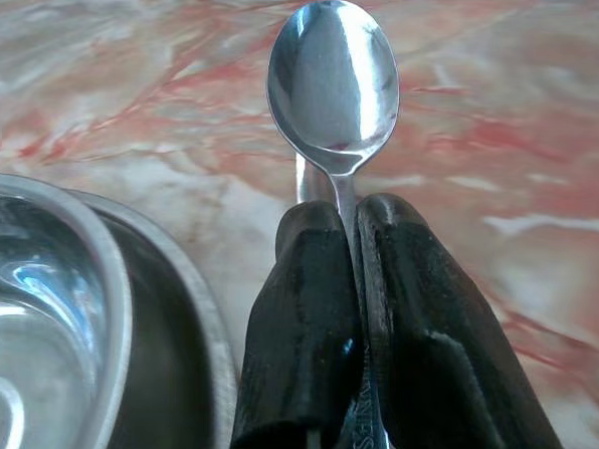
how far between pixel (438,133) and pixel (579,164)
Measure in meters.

0.071 meters

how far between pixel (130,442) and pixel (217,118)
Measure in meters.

0.195 meters

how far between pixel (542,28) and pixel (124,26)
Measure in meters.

0.338 meters

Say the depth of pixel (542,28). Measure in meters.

0.308 meters

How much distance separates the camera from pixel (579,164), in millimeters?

206 millimeters

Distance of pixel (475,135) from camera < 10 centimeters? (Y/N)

N

